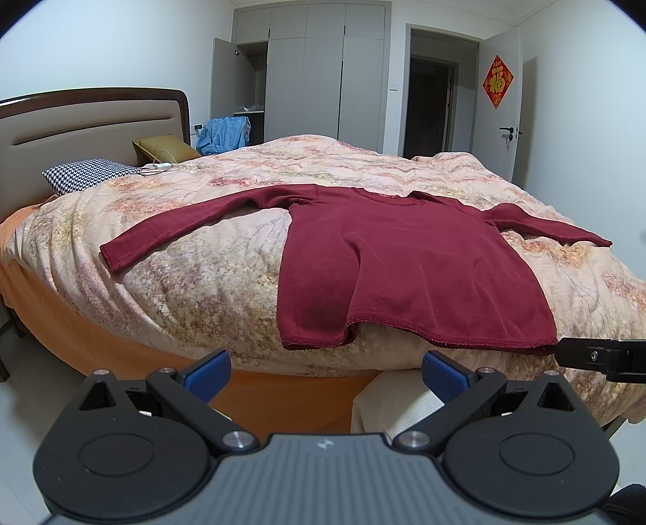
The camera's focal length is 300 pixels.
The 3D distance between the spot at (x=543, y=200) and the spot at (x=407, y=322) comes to 2.63 metres.
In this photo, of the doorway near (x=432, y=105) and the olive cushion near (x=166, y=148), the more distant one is the doorway.
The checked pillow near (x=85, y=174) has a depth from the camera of 0.91 metres.
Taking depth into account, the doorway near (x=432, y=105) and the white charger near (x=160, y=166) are 4.27 metres apart.
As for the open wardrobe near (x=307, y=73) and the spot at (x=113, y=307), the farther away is the open wardrobe near (x=307, y=73).
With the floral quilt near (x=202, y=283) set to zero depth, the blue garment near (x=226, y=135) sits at 2.21 metres.
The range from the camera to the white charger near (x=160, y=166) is 0.96 metres.
